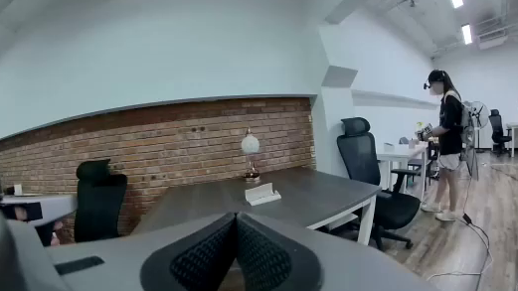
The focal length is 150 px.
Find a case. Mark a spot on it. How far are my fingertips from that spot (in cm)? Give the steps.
Where the fingertips would meet: pixel (230, 213), depth ~ 10.7 cm
Case: pixel (262, 194), depth ~ 79.6 cm
Ahead = object depth - fingertip depth = 79.6 - 10.7 = 68.9 cm
Right of the fingertips ~ 13.6 cm
Down from the fingertips ~ 22.8 cm
Straight-line distance = sqrt(ahead**2 + right**2 + down**2) = sqrt(68.9**2 + 13.6**2 + 22.8**2) = 73.8 cm
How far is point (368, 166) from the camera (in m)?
1.102
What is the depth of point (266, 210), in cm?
63.1
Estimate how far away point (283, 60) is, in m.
1.206
